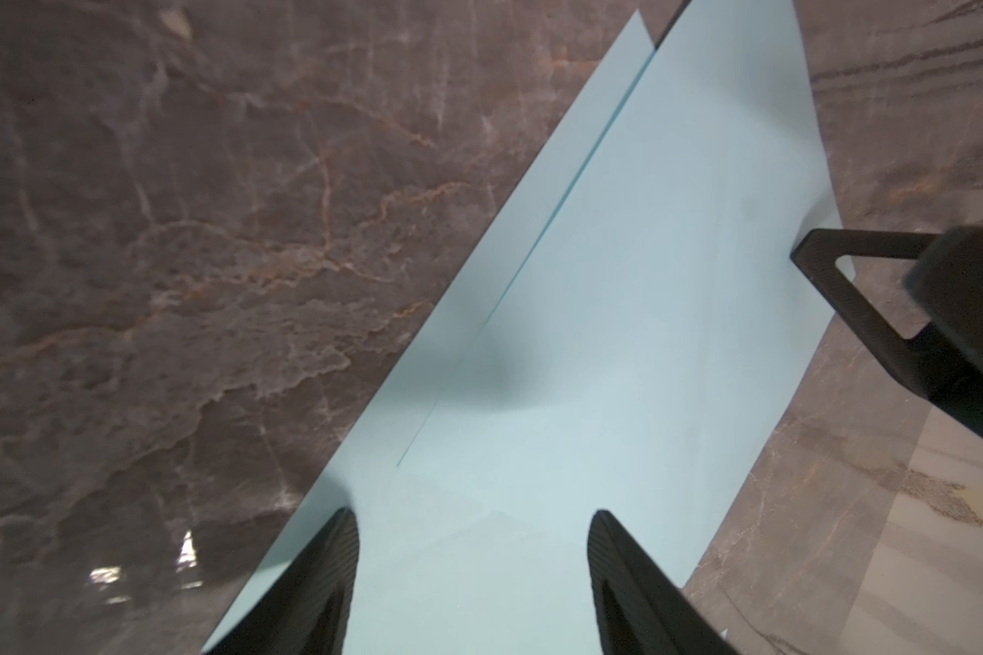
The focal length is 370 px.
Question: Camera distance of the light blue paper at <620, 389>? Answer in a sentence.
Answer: Relative to the camera, the light blue paper at <620, 389> sits at a depth of 5.2 inches.

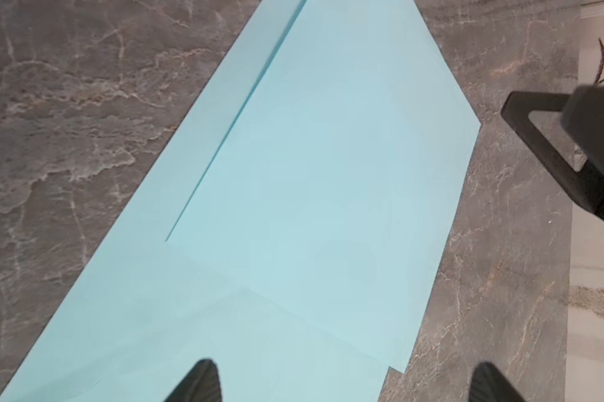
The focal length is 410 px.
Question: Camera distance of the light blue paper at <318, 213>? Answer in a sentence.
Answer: Relative to the camera, the light blue paper at <318, 213> sits at a depth of 8.3 inches.

